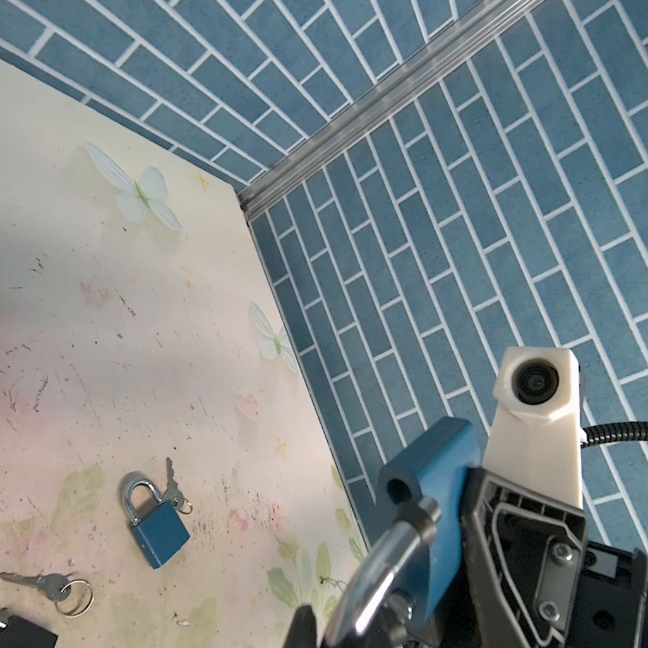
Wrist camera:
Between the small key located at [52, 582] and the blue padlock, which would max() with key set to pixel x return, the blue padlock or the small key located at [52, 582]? The blue padlock.
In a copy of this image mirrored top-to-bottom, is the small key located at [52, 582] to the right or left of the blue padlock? Left.
